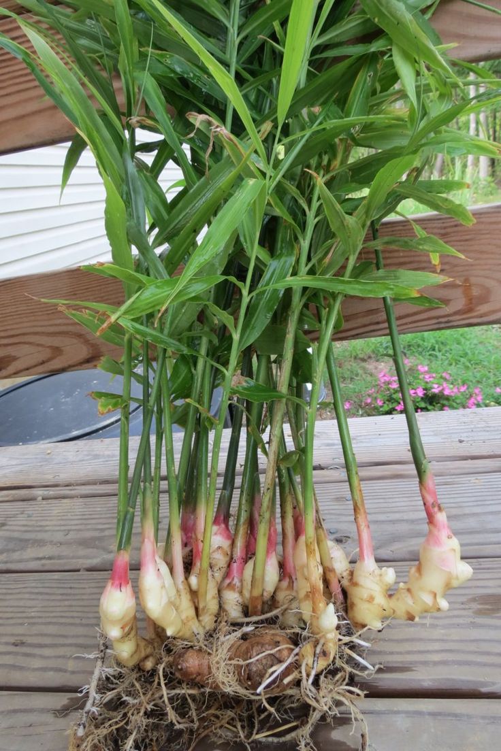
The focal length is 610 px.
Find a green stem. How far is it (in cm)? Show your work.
Location: (278, 424)
Opposite edges: (252, 613), (314, 187)
Span in pixels = √((314 − 252)² + (613 − 187)²) = 430 px
Real span ≈ 34.5 cm
Distance from the camera = focal length × real span ÷ span in pixels = 610 × 34.5 ÷ 430 = 48.9 cm
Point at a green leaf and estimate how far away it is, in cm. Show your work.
Location: (78, 107)
Opposite edges: (20, 20), (122, 179)
Span in pixels = √((122 − 20)² + (179 − 20)²) = 189 px
Real span ≈ 12.6 cm
Distance from the camera = focal length × real span ÷ span in pixels = 610 × 12.6 ÷ 189 = 40.7 cm
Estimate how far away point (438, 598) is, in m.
0.471
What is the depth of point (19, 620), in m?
0.612
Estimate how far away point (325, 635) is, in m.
0.456
